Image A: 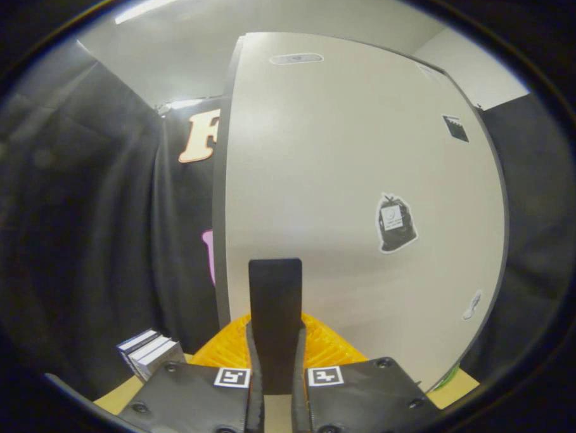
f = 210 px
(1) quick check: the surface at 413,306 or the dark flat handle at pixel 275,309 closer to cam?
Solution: the dark flat handle at pixel 275,309
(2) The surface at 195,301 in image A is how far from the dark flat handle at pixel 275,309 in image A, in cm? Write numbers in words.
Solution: seventy-seven centimetres
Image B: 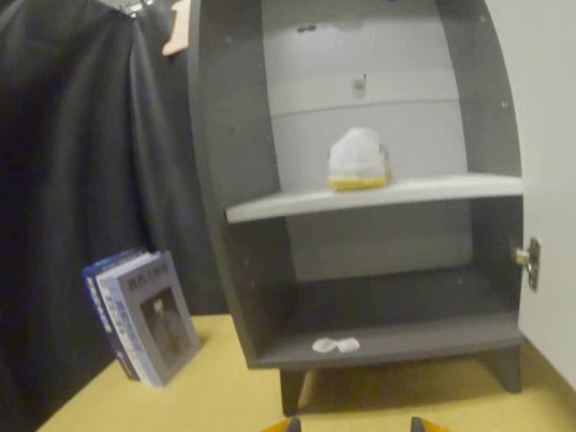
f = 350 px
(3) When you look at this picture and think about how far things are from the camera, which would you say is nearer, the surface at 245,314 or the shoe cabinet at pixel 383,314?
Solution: the surface at 245,314
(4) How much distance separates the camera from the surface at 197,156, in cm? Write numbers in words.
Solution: thirty-seven centimetres
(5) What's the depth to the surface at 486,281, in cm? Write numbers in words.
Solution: fifty-two centimetres
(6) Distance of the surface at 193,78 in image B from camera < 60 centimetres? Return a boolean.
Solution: true
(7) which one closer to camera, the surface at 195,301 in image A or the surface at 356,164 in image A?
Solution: the surface at 356,164 in image A
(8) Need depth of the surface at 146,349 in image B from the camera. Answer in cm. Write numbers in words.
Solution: fifty-eight centimetres
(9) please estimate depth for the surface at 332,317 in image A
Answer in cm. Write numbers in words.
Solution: fourteen centimetres
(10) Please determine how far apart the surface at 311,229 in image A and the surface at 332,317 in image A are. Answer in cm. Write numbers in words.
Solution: eight centimetres
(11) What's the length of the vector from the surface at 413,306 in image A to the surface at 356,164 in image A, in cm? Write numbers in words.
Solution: fifteen centimetres
